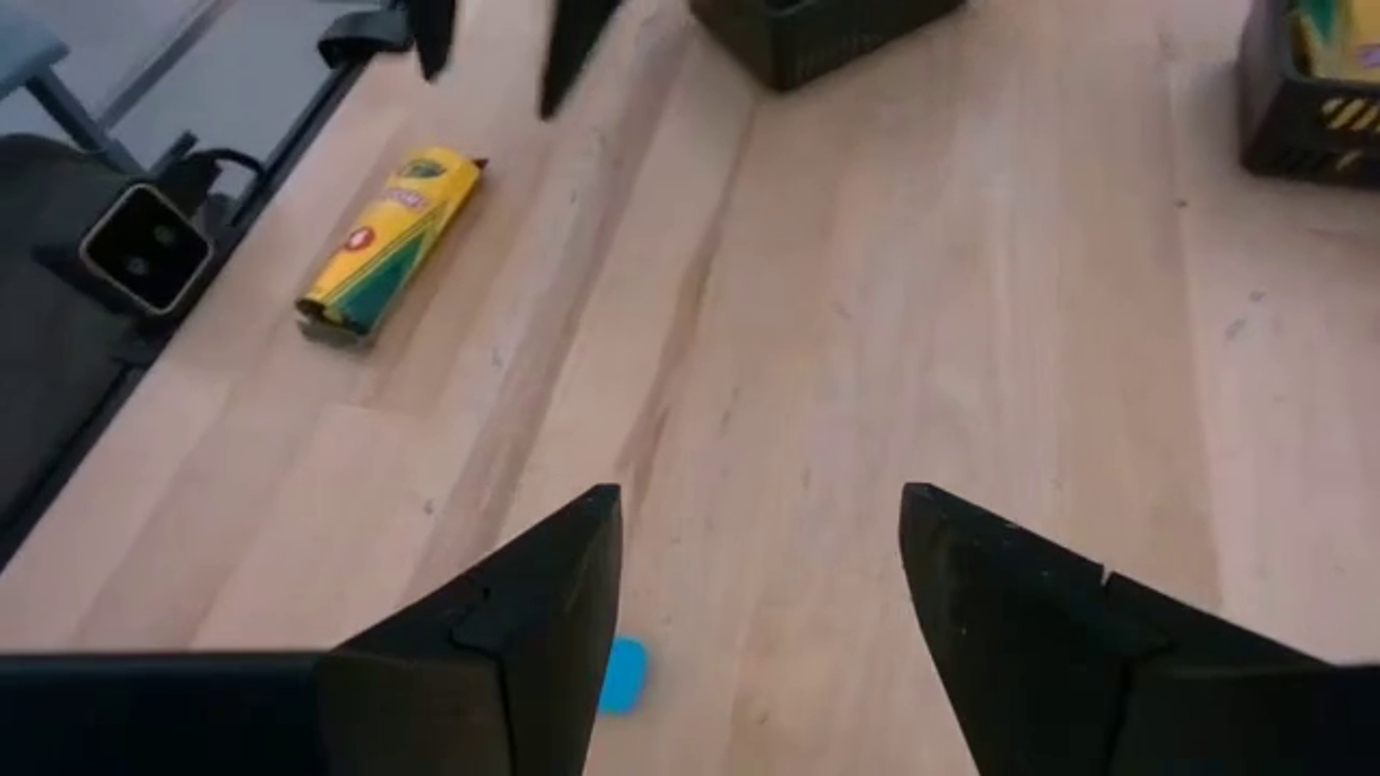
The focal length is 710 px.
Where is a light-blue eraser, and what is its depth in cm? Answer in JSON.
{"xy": [626, 673], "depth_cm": 21.3}
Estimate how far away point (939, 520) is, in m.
0.092
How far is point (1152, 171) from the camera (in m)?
0.304
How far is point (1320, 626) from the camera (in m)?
0.209
